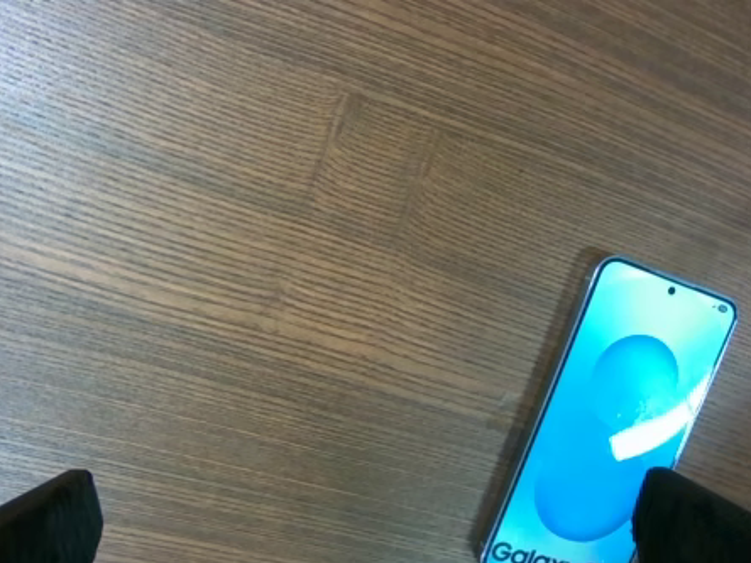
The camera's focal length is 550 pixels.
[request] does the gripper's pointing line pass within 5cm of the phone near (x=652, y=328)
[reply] no
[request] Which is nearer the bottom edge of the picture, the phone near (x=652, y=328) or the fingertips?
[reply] the fingertips
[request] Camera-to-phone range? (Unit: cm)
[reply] 23.1cm
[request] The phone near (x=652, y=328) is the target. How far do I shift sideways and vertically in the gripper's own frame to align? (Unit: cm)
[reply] right 12.0cm; down 3.8cm
